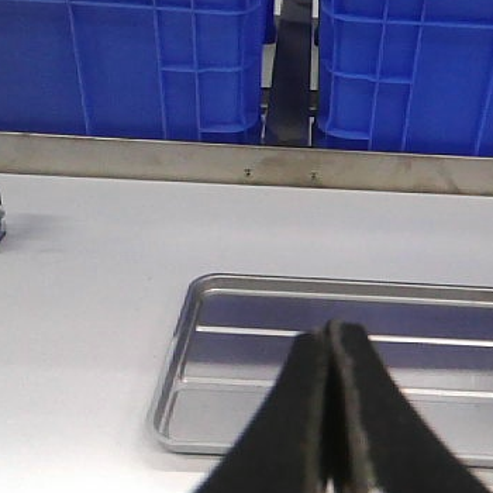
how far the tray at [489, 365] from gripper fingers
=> roughly 0.29 metres
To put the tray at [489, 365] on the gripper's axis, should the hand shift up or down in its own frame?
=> down
